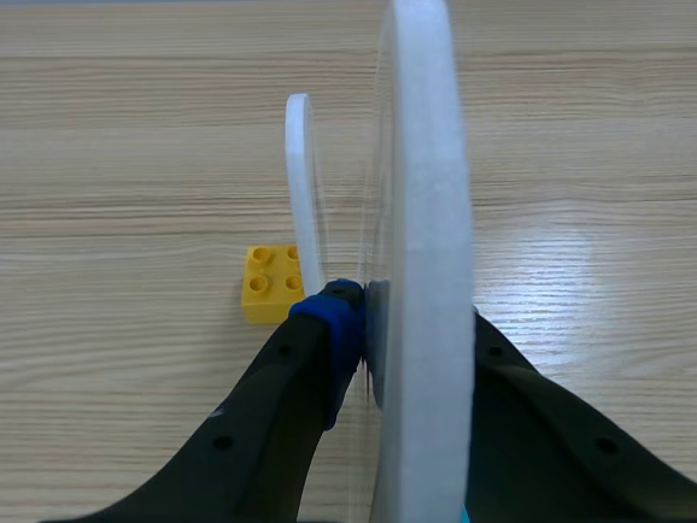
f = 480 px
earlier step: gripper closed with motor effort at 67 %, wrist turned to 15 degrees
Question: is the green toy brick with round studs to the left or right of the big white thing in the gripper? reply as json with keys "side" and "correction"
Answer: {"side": "left", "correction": "the brick is yellow, not green"}

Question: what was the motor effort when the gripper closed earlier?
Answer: 67 %

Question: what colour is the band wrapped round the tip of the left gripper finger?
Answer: blue

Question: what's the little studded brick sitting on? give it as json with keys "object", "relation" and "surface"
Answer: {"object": "studded brick", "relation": "on", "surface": "wood-grain tabletop"}

Question: Need depth of point (223, 230) from the camera.
Answer: 25.7 cm.

Question: From where this photo was taken, how far away is the yellow brick at (269, 283)?
Answer: 21.5 cm.

